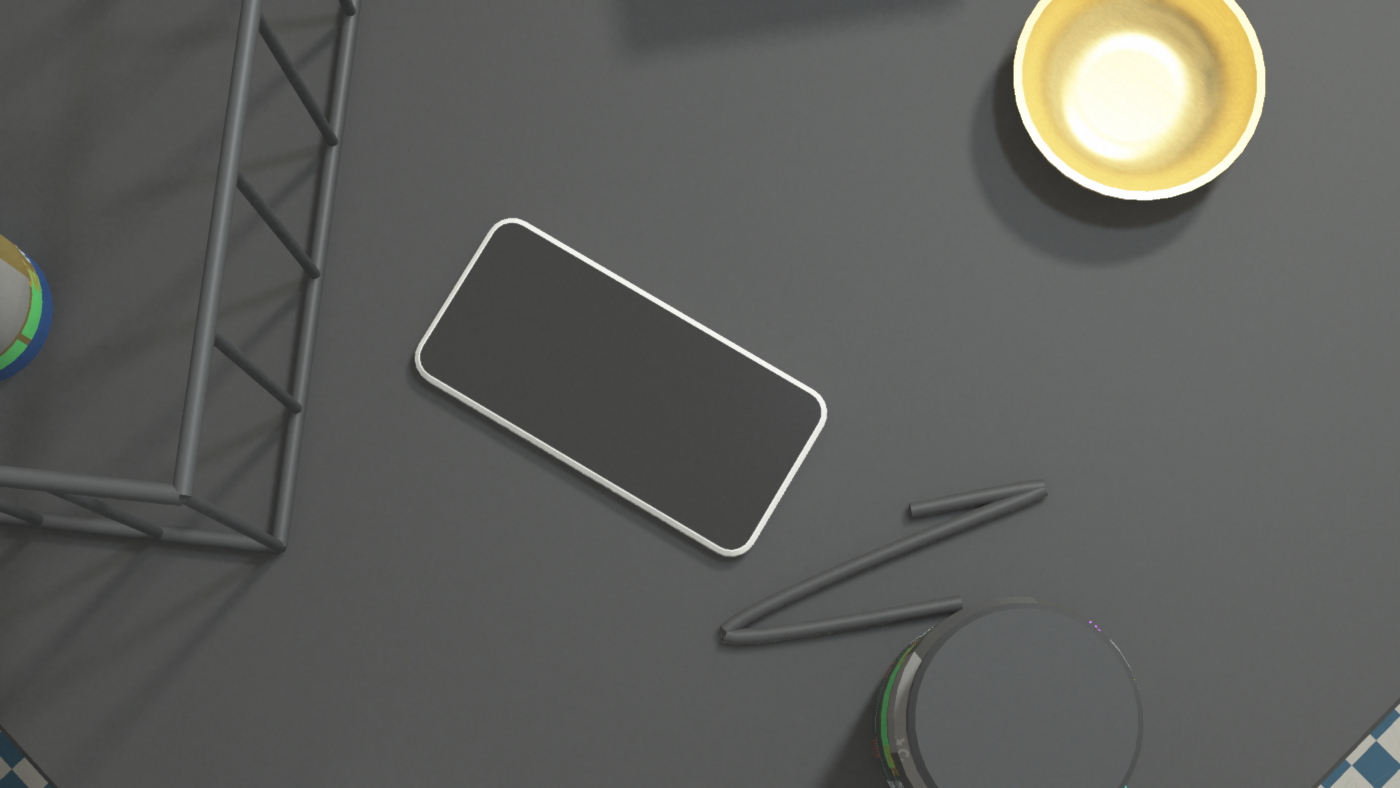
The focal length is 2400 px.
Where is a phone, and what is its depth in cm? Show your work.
Position in the image: (621, 387)
Endpoints: (454, 287), (788, 485)
Size in pixels = sqrt((788 - 454)^2 + (485 - 287)^2) = 388 px
Real size: about 14.7 cm
Distance from the camera = focal length * real size / size in pixels = 2400 * 14.7 / 388 = 90.9 cm
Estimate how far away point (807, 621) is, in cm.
89.0
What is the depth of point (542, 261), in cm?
90.8
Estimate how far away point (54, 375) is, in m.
0.910
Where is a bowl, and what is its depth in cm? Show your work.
Position in the image: (1139, 91)
Endpoints: (1017, 100), (1263, 100)
Size in pixels = 1263 - 1017 = 246 px
Real size: about 9.1 cm
Distance from the camera = focal length * real size / size in pixels = 2400 * 9.1 / 246 = 88.8 cm
